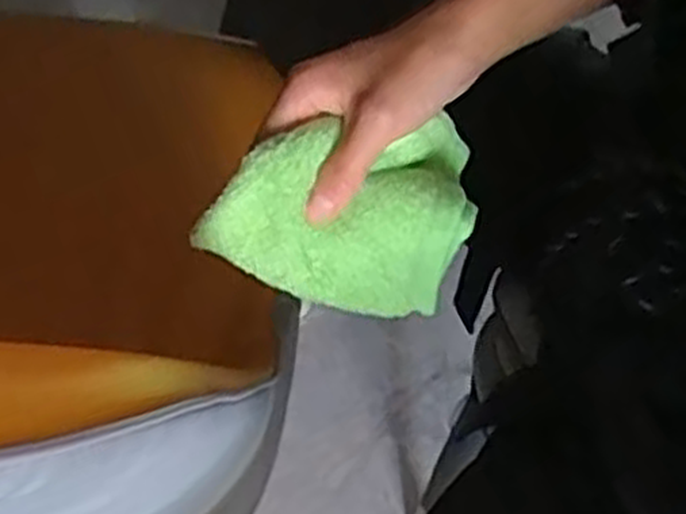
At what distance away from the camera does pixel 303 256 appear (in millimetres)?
454

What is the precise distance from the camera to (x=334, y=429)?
1.076 metres

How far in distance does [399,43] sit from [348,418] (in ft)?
2.305

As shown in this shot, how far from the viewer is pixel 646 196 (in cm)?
44.4

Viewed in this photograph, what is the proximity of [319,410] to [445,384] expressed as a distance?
15.3cm

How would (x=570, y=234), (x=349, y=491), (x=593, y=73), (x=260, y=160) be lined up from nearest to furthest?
(x=260, y=160) → (x=570, y=234) → (x=593, y=73) → (x=349, y=491)

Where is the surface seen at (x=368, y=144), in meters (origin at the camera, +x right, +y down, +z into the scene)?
(0.012, -0.052, 0.436)

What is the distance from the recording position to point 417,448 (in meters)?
1.067

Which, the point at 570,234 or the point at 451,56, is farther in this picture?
the point at 570,234

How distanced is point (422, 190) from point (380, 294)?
2.16 inches

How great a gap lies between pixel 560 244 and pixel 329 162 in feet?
0.449

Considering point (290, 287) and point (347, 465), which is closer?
point (290, 287)

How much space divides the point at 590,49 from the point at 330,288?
27.0cm

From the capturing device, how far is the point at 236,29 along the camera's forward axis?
82.4cm

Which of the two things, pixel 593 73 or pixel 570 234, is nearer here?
pixel 570 234

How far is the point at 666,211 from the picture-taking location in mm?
435

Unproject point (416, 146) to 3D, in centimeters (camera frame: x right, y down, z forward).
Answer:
(3.7, -5.6, 48.1)

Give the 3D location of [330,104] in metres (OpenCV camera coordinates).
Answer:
(-0.006, -0.071, 0.446)

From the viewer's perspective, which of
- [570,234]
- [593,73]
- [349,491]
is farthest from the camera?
[349,491]

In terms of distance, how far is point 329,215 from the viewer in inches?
17.83

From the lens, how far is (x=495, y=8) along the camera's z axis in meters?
0.441

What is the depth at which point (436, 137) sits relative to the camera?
19.38 inches

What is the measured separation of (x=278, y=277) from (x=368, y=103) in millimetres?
94
